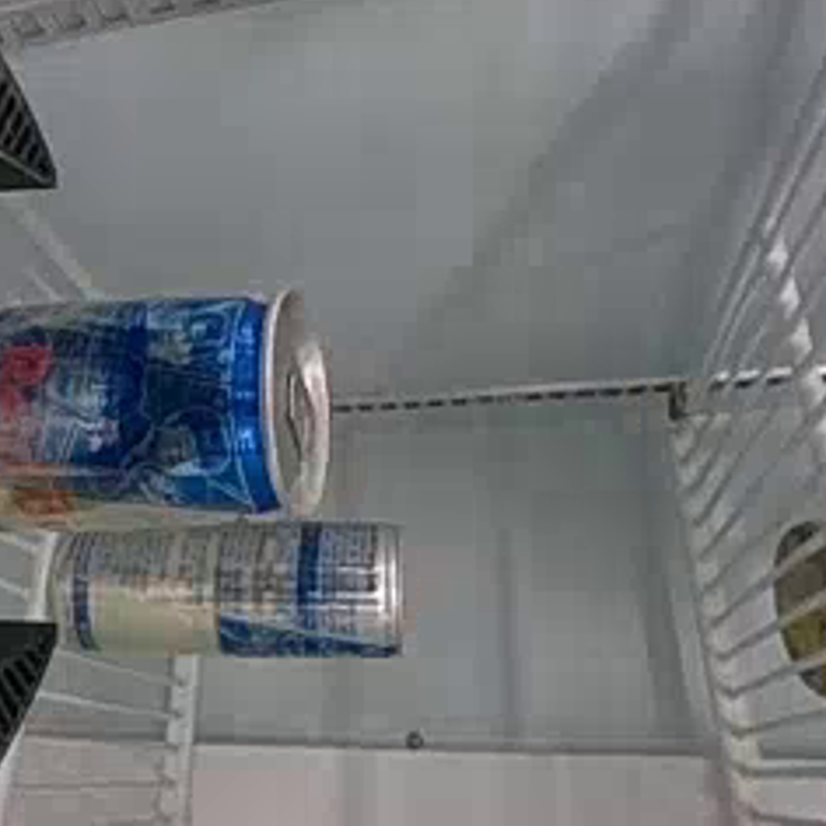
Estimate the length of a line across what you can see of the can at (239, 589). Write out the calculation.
Actual size ≈ 13.2 cm
Edges: (50, 589), (400, 589)
Size in pixels = 400 − 50 = 350 px
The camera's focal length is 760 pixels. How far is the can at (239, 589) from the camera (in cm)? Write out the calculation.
Distance from the camera = focal length × actual size / size in pixels = 760 × 13.2 / 350 = 28.7 cm
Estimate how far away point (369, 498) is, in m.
0.47
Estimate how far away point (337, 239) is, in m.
0.32
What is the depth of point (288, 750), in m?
0.41
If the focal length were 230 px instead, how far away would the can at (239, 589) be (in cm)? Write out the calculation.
Distance from the camera = focal length × actual size / size in pixels = 230 × 13.2 / 350 = 8.7 cm
